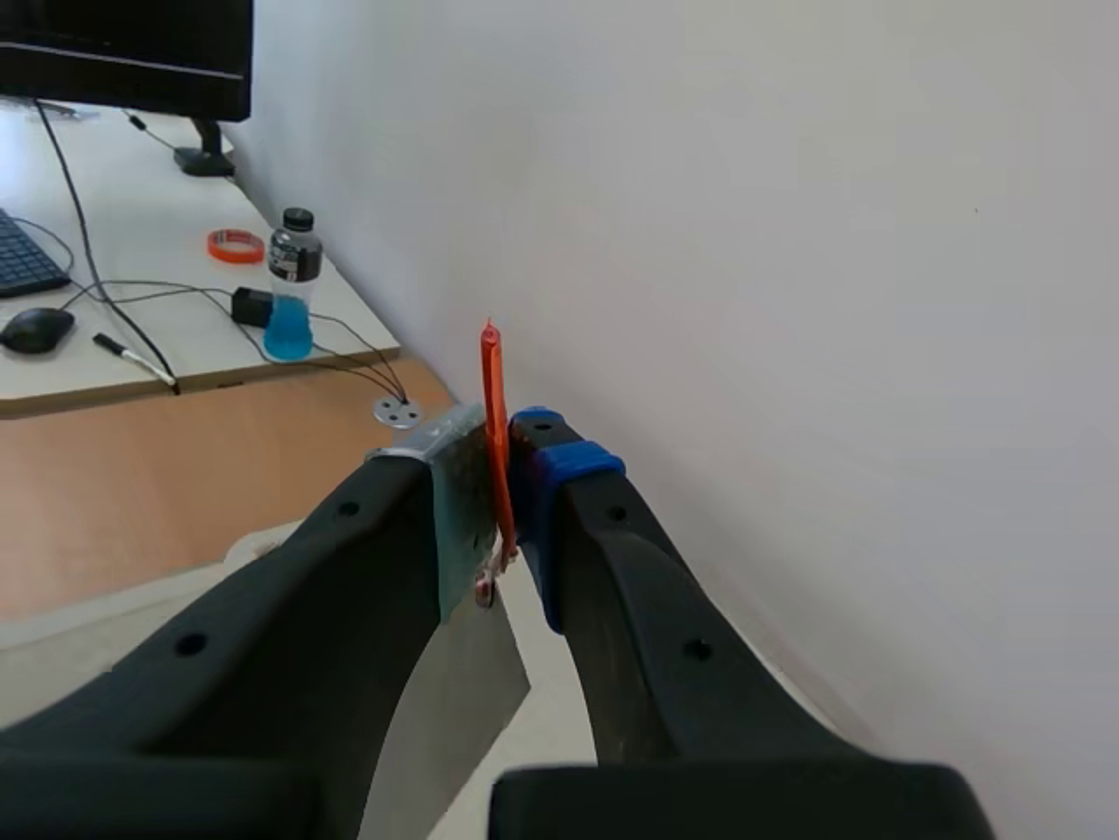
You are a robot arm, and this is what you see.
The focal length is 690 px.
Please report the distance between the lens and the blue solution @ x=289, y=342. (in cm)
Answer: Maybe 101.5 cm.
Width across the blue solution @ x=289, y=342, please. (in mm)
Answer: Around 62 mm across.
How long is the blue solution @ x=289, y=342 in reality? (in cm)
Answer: I'd say 9.3 cm.
